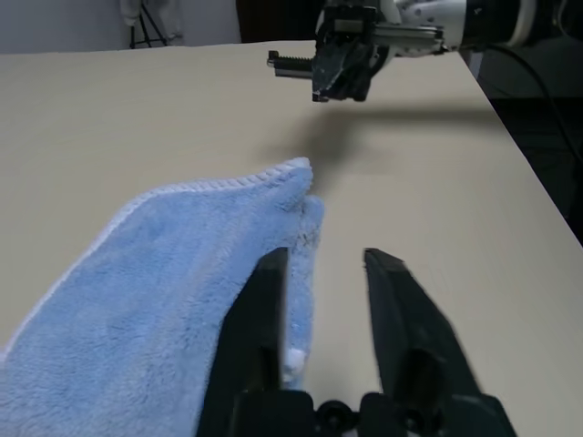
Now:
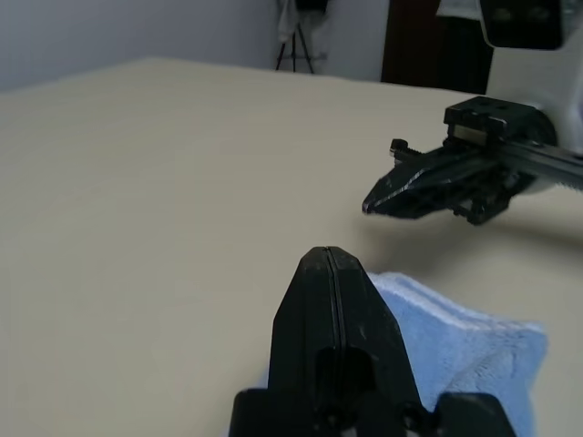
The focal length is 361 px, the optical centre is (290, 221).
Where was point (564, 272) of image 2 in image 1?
[372, 169]
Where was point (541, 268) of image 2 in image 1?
[355, 170]
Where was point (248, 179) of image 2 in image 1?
[84, 159]
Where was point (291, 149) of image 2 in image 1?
[128, 122]
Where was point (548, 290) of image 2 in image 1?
[360, 186]
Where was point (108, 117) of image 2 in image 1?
out of view
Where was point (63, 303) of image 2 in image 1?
out of view
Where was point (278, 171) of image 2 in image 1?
[115, 145]
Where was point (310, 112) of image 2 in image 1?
[146, 83]
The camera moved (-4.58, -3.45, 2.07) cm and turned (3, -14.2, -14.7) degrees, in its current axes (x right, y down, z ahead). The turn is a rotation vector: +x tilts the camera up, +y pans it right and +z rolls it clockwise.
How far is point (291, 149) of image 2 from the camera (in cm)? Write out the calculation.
Same point in image 1: (128, 122)
Lens distortion: small
Corrected for the turn = (128, 122) rotated by (-3, 14.2, 14.7) degrees = (252, 124)
Parallax in x = 252 − 291 = -39 px
Pixels from centre = 252 − 290 = -38 px
Depth = (focal length × move right − pixels from centre × move ahead) ÷ parallax = (361 × (-4.58) − (-38) × 2.07) ÷ (-39) = (-1653.38 − (-78.66)) ÷ (-39) = -1574.72 ÷ (-39) = 40.4 cm
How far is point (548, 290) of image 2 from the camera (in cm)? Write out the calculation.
Same point in image 1: (360, 186)
Lens distortion: small
Corrected for the turn = (360, 186) rotated by (-3, 14.2, 14.7) degrees = (463, 235)
Parallax in x = 463 − 548 = -85 px
Pixels from centre = 463 − 290 = 173 px
Depth = (focal length × move right − pixels from centre × move ahead) ÷ parallax = (361 × (-4.58) − 173 × 2.07) ÷ (-85) = (-1653.38 − 358.11) ÷ (-85) = -2011.49 ÷ (-85) = 23.7 cm
